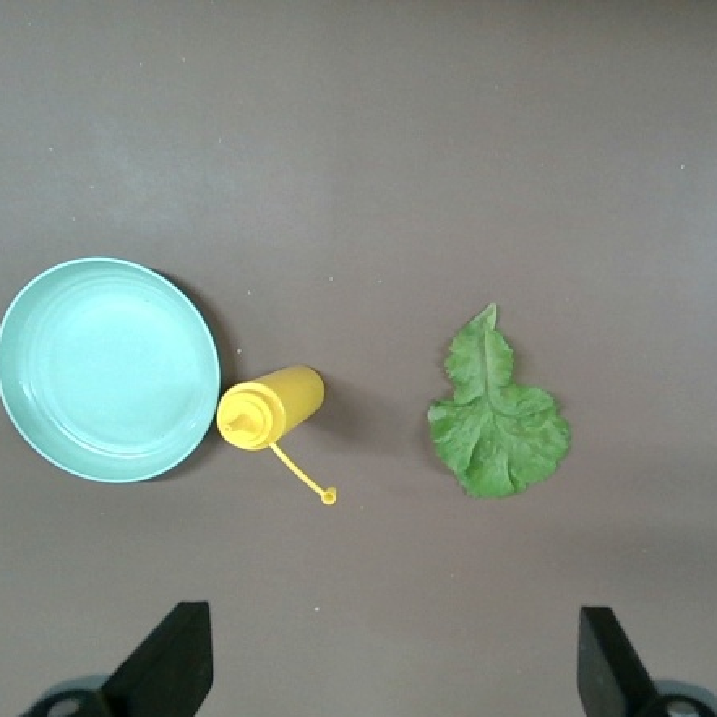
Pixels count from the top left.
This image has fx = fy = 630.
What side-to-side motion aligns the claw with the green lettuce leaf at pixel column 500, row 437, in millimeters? Right: 66 mm
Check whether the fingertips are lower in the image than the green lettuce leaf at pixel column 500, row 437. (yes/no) Yes
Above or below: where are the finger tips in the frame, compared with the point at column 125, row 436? Below
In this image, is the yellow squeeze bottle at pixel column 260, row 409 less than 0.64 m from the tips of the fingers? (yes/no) Yes
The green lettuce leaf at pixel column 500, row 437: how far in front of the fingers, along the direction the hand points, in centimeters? 39.8 cm
